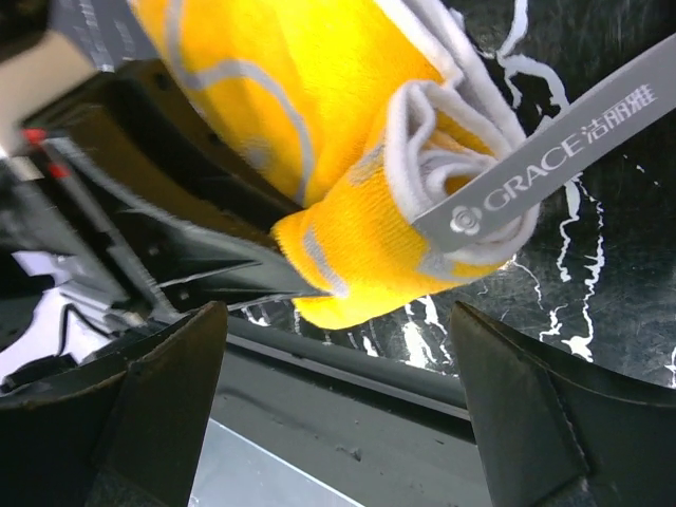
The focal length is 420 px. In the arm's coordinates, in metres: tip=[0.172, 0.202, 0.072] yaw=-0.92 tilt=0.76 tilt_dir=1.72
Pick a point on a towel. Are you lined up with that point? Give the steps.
Towel: at (364, 106)
Going straight down, the gripper lands at: (420, 249)
Gap right in the image ~ -0.022 m
Gap up in the image ~ 0.062 m
Image right, in the arm's axes = (cos(yaw), sin(yaw)) = (cos(-0.92), sin(-0.92)) = (0.606, -0.796)
Image up, in the arm's axes = (-sin(yaw), cos(yaw)) = (0.796, 0.606)
Move = gap right * image right + gap up * image up = -0.022 * (0.606, -0.796) + 0.062 * (0.796, 0.606) = (0.036, 0.055) m
Goal = tip + move = (0.172, 0.202) + (0.036, 0.055) = (0.208, 0.257) m
Length of the move = sqrt(0.036**2 + 0.055**2) = 0.066 m
Lined up (within 0.02 m)? 0.066 >= 0.02, so no
